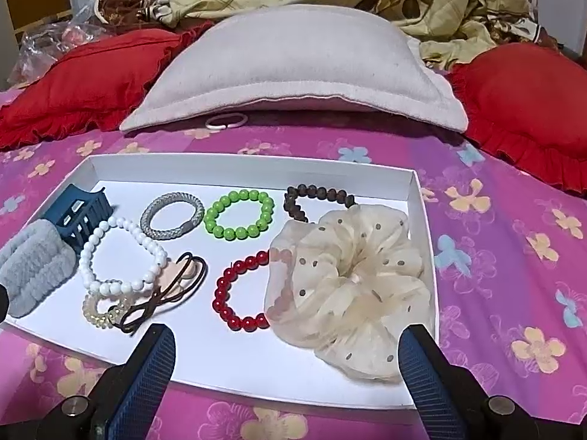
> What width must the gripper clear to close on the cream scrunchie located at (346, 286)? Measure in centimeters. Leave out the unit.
9.9
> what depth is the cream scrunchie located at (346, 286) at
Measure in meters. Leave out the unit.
0.223
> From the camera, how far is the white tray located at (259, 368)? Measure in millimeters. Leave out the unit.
219
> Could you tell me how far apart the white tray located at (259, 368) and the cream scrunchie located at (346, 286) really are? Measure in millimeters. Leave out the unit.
74
